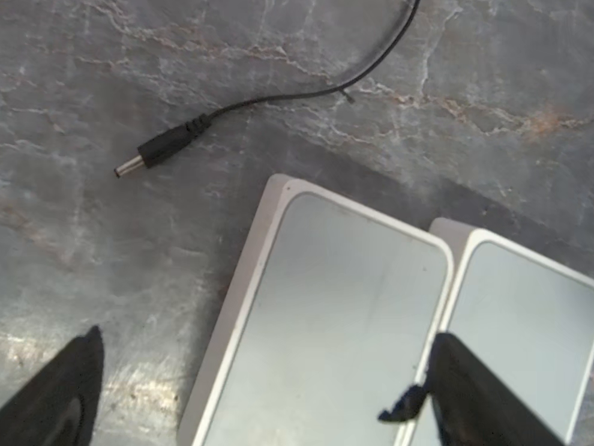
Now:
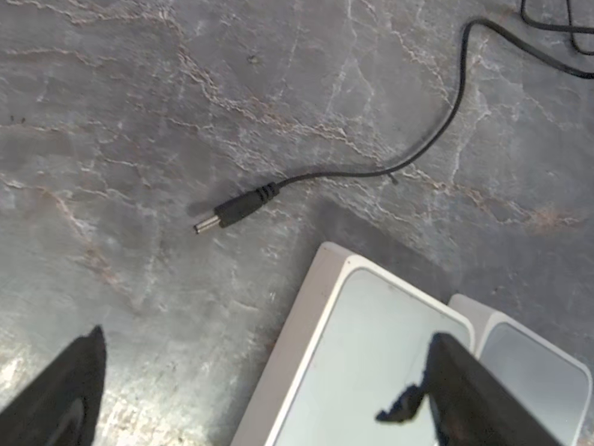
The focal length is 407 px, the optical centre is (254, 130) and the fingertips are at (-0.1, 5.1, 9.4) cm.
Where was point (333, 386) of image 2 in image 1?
[286, 329]
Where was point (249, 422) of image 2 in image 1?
[204, 373]
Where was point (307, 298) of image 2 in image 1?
[254, 235]
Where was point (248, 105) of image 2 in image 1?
[167, 32]
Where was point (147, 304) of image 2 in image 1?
[78, 258]
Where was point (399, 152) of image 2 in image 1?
[352, 66]
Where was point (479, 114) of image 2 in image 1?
[448, 13]
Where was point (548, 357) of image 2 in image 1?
[550, 276]
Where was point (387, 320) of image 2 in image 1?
[343, 249]
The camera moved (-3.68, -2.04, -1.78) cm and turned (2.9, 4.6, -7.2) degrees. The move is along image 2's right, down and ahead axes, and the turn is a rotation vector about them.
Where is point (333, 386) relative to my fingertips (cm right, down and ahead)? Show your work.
In image 1: (286, 329)
Lens distortion: small
Corrected for the turn = (286, 329) rotated by (-2.9, -4.6, 7.2) degrees = (227, 355)
Shift in x = 227 - 333 = -106 px
Pixels from centre = 227 - 254 = -27 px
Depth = (focal length × move right - pixels from centre × move ahead) / shift = (407 × (-3.68) - (-27) × (-1.78)) / (-106) = (-1497.76 - 48.06) / (-106) = -1545.82 / (-106) = 14.6 cm
Right of the camera ≈ 2.8 cm
Down from the camera ≈ 8.6 cm
Offset = (right, down, depth) - fingertips = (2.8, 8.6, 14.6) - (-0.1, 5.1, 9.4) = (2.9, 3.5, 5.2) cm
Would the fingertips close on that exact spot? no
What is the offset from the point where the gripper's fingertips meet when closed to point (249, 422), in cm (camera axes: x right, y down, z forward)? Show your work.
In image 1: (204, 373)
Lens distortion: small
Corrected for the turn = (204, 373) rotated by (-2.9, -4.6, 7.2) degrees = (135, 395)
Shift in x = 135 - 249 = -114 px
Pixels from centre = 135 - 254 = -119 px
Depth = (focal length × move right - pixels from centre × move ahead) / shift = (407 × (-3.68) - (-119) × (-1.78)) / (-114) = (-1497.76 - 211.82) / (-114) = -1709.58 / (-114) = 15.0 cm
Right of the camera ≈ -0.2 cm
Down from the camera ≈ 10.1 cm
Offset = (right, down, depth) - fingertips = (-0.2, 10.1, 15.0) - (-0.1, 5.1, 9.4) = (-0.1, 5.0, 5.6) cm
Would the fingertips close on that exact spot? no
